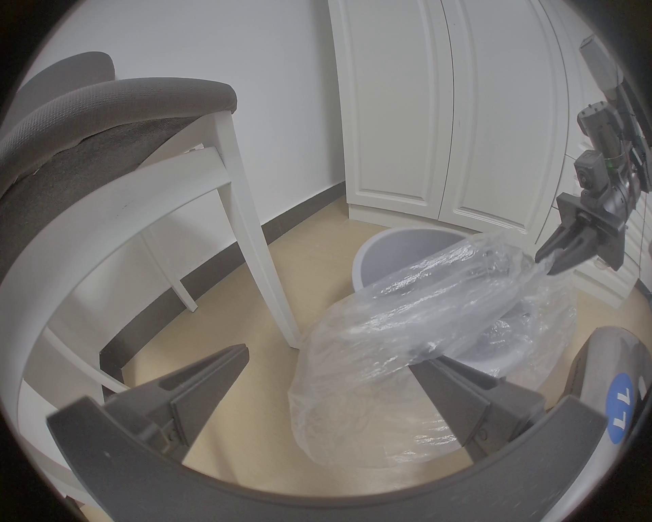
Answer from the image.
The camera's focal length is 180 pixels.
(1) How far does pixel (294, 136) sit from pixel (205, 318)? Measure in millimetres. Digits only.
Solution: 776
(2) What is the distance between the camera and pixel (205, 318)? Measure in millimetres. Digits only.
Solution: 442
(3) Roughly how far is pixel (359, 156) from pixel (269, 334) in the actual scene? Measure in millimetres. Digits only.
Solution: 689
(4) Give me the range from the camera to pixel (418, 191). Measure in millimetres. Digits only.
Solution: 580
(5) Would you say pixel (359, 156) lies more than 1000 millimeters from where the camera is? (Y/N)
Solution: N
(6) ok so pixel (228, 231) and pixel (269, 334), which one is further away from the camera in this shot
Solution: pixel (228, 231)
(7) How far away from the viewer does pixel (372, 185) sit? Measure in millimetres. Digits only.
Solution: 670
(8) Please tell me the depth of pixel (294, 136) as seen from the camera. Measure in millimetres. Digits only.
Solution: 661
